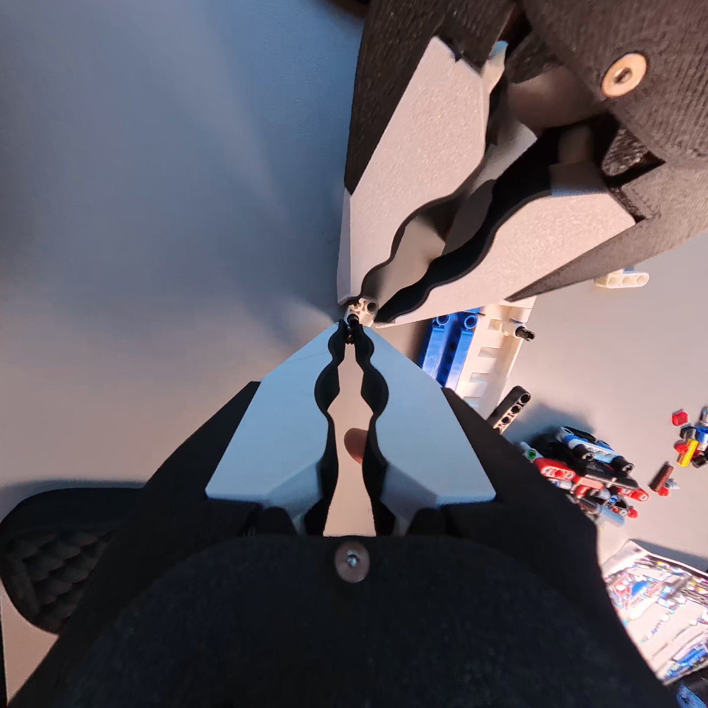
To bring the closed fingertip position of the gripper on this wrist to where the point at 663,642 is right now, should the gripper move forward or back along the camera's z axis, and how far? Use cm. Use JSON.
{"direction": "forward", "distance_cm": 13.5}

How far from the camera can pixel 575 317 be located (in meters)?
0.171

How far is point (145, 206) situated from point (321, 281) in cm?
8.3

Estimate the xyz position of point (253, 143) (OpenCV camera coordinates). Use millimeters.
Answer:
(-43, -89, 126)

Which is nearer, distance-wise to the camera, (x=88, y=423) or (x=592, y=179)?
(x=592, y=179)

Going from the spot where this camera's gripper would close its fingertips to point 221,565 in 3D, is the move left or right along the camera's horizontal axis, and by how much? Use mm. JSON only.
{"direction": "left", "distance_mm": 22}

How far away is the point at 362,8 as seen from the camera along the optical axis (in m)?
0.113

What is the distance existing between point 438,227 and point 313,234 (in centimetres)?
6.1

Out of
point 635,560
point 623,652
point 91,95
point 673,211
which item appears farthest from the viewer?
point 635,560

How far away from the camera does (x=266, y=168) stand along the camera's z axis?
130 millimetres

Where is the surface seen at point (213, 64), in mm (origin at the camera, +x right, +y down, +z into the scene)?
(-54, -112, 115)

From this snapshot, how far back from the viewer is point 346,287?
130 millimetres

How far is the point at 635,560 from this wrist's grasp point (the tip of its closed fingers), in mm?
329

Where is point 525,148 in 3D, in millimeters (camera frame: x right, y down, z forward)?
(79, -94, 137)

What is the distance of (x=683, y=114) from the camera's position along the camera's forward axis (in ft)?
0.184

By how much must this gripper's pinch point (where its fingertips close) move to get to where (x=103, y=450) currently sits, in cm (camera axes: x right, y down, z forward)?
(-14.8, 7.1, 2.3)

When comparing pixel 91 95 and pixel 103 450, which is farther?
pixel 103 450

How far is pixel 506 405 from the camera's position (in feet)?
0.542

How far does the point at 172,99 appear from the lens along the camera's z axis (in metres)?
0.118

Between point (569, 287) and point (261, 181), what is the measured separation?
0.168 meters

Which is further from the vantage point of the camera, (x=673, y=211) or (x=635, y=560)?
(x=635, y=560)

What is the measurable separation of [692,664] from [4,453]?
2.057 feet

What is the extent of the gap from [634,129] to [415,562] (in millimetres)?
93

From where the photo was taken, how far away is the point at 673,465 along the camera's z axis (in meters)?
0.226

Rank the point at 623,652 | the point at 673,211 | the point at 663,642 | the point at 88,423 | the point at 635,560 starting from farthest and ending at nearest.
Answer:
1. the point at 663,642
2. the point at 635,560
3. the point at 88,423
4. the point at 673,211
5. the point at 623,652

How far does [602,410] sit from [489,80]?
214mm

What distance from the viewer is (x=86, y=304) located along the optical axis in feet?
0.472
